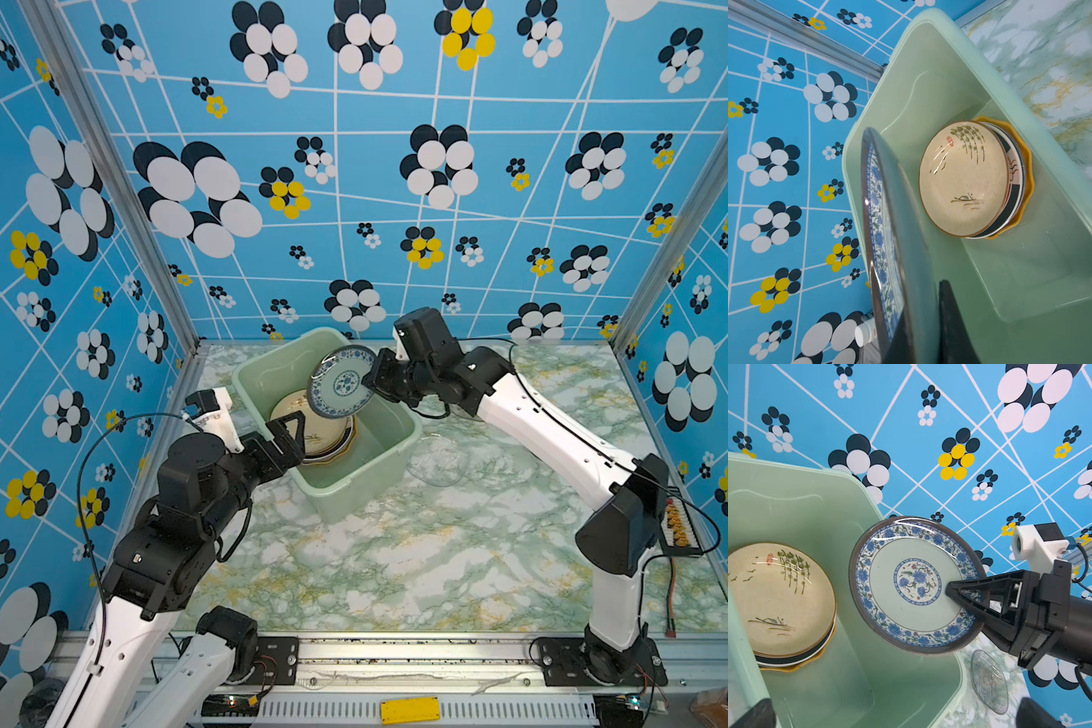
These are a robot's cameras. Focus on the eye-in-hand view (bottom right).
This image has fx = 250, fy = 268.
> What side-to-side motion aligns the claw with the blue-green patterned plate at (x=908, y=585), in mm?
Just about 19 mm to the right.
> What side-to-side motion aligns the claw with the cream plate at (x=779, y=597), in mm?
Just about 178 mm to the left.
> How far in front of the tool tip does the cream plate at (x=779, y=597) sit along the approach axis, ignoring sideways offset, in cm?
27.2 cm or so.
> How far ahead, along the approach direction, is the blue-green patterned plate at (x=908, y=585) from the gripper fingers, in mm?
174 mm or so.
